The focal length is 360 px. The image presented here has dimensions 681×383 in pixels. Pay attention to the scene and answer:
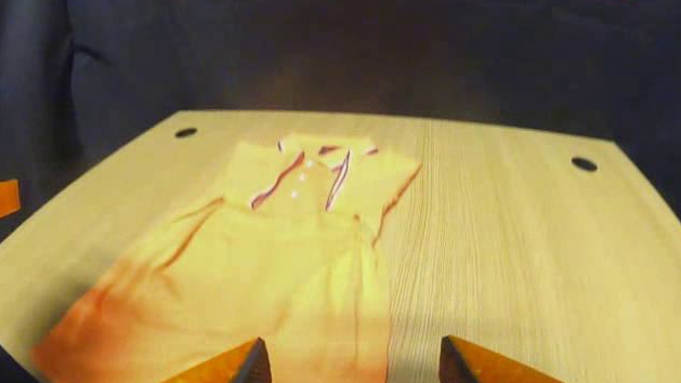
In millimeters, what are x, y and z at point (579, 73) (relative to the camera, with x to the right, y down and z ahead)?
(431, -246, 484)

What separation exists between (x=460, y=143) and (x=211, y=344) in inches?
20.19

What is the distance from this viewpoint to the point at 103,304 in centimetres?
25.8

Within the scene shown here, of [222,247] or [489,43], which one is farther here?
[489,43]

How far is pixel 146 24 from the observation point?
63.2 cm

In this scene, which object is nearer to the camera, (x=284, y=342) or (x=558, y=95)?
(x=284, y=342)

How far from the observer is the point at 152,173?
0.501m

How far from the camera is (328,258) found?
32.8 centimetres

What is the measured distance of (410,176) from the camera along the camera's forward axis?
466 millimetres

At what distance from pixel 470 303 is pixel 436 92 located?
473 millimetres

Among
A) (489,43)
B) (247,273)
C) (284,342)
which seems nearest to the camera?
(284,342)

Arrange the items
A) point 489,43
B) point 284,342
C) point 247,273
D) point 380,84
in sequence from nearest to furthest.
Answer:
point 284,342 → point 247,273 → point 489,43 → point 380,84

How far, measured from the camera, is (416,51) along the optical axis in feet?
1.854

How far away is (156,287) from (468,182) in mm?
409

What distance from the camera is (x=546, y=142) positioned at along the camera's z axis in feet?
1.875

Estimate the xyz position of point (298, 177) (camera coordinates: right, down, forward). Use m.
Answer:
(-0.057, -0.021, 0.466)

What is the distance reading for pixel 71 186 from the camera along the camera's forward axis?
47.3cm

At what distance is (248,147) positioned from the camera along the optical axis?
0.555 metres

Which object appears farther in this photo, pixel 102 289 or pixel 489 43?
pixel 489 43

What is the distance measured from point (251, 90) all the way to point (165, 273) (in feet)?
1.749

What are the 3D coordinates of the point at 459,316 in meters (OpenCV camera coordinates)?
(0.101, 0.120, 0.264)

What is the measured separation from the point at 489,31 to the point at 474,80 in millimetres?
111

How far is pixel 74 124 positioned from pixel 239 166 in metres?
0.599
